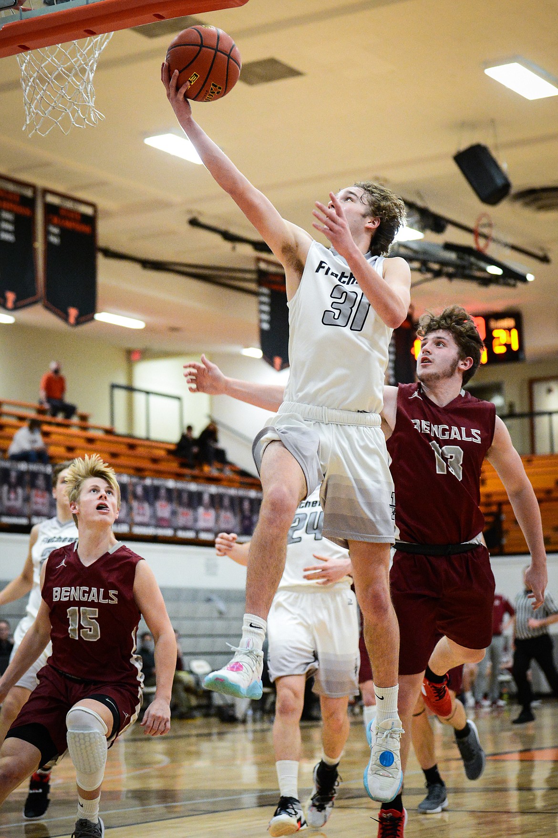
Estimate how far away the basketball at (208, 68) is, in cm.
380.9
